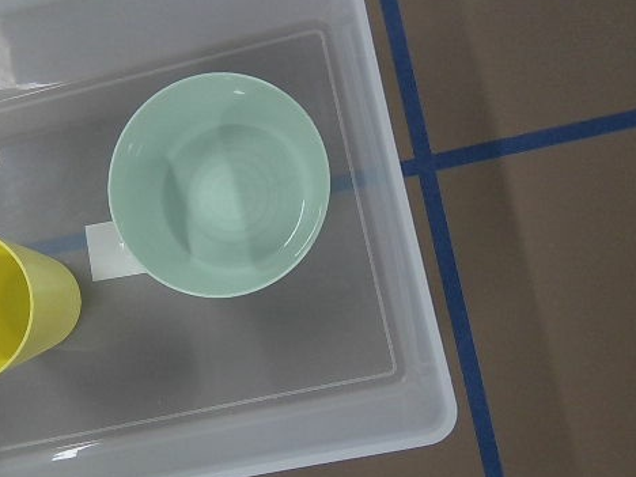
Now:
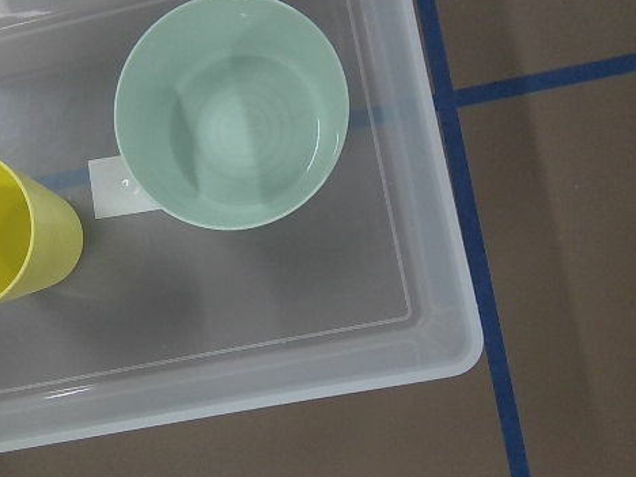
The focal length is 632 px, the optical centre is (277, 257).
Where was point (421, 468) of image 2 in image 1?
out of view
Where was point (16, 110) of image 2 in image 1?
[17, 178]
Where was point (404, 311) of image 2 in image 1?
[389, 367]
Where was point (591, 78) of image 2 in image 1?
[563, 141]
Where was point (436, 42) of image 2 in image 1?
[415, 109]
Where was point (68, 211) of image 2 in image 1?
[66, 276]
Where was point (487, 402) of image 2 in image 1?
[470, 454]
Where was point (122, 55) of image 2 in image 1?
[117, 124]
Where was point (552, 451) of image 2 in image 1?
out of view
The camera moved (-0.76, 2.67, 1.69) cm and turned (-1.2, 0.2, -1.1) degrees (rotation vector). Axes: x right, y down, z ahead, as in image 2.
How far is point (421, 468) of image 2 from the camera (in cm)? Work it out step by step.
Same point in image 1: out of view, so can't triangulate
Estimated depth ≈ 34.7 cm
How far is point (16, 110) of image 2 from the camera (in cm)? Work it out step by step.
Same point in image 1: (17, 178)
Lens distortion: small
With the camera's turn undone = (17, 178) rotated by (1.2, -0.2, 1.1) degrees = (15, 159)
Parallax in y = 159 − 110 = 49 px
Pixels from centre = 159 − 257 = -98 px
Depth = (focal length × move down − pixels from centre × move ahead) ÷ parallax = (632 × 2.67 − (-98) × 1.69) ÷ 49 = (1687.44 − (-165.62)) ÷ 49 = 1853.06 ÷ 49 = 37.8 cm
